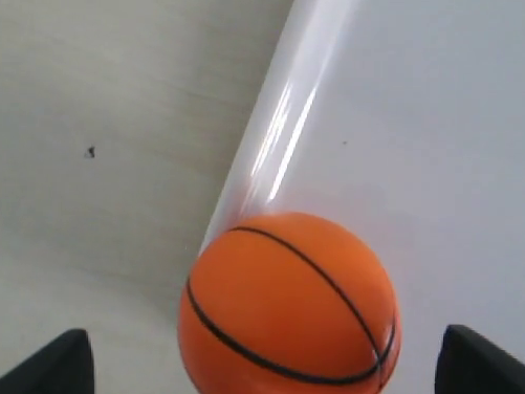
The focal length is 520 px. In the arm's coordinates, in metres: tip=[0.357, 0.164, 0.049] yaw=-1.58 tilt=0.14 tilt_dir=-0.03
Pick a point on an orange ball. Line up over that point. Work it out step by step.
Orange ball: at (289, 332)
Spot straight below the gripper: (266, 365)
Error right in the picture ≈ 0.005 m
Error up in the picture ≈ 0.009 m
Picture right, in the arm's axes = (cos(yaw), sin(yaw)) = (cos(-1.58), sin(-1.58)) = (-0.009, -1.000)
Picture up, in the arm's axes = (-sin(yaw), cos(yaw)) = (1.000, -0.009)
Move = error right · picture right + error up · picture up = 0.005 · (-0.009, -1.000) + 0.009 · (1.000, -0.009) = (0.009, -0.005) m
Goal = tip + move = (0.357, 0.164) + (0.009, -0.005) = (0.366, 0.159) m
Distance to move = √(0.009² + (-0.005)²) = 0.010 m
Lined up to begin with (within 0.02 m)? 0.010 < 0.02, so yes
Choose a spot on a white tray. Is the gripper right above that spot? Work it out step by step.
White tray: at (436, 126)
Spot straight below the gripper: (266, 365)
Error right in the picture ≈ 0.052 m
Error up in the picture ≈ 0.053 m
Picture right, in the arm's axes = (cos(yaw), sin(yaw)) = (cos(-1.58), sin(-1.58)) = (-0.009, -1.000)
Picture up, in the arm's axes = (-sin(yaw), cos(yaw)) = (1.000, -0.009)
Move = error right · picture right + error up · picture up = 0.052 · (-0.009, -1.000) + 0.053 · (1.000, -0.009) = (0.053, -0.052) m
Goal = tip + move = (0.357, 0.164) + (0.053, -0.052) = (0.410, 0.112) m
Distance to move = √(0.053² + (-0.052)²) = 0.074 m
Lined up (within 0.02 m)? 0.074 ≥ 0.02, so no
